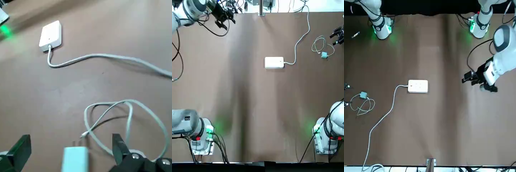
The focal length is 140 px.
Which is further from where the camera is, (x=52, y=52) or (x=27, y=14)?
(x=27, y=14)

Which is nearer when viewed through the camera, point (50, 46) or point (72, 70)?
point (72, 70)

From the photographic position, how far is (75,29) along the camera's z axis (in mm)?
589

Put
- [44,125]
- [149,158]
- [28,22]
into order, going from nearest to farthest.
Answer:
[149,158] → [44,125] → [28,22]

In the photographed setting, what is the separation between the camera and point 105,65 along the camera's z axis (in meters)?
0.39

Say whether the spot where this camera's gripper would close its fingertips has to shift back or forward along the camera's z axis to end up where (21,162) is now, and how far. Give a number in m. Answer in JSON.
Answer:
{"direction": "back", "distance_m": 0.039}

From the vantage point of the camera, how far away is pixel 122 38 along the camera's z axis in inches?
17.48

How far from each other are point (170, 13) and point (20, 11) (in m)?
1.13

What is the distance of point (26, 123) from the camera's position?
355 millimetres

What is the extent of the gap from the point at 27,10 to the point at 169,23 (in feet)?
3.44

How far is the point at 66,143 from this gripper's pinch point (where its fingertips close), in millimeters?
148

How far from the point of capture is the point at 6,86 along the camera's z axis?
1.615 ft

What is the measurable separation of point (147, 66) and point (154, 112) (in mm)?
124

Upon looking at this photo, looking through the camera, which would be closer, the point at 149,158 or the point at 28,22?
the point at 149,158

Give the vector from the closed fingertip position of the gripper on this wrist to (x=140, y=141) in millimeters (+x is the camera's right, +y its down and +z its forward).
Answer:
(111, 42, 90)

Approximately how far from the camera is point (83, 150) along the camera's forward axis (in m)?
0.24

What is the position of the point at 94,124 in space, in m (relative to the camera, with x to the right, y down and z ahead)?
(0.018, 0.081, 0.294)

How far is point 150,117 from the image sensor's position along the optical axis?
0.27 meters

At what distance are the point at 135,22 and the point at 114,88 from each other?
0.921 feet

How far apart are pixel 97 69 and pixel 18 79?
299 millimetres

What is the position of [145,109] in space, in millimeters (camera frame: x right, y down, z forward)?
(118, 46, 279)

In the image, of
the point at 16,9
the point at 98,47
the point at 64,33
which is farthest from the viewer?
the point at 16,9

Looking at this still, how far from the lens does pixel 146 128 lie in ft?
0.84

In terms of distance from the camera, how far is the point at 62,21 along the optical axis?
0.69 m

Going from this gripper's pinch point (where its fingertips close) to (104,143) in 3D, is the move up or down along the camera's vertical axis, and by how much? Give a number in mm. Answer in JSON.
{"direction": "down", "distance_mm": 53}

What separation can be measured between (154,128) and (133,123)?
0.04 metres

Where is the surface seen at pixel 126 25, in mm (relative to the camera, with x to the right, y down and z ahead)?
(140, -207, 481)
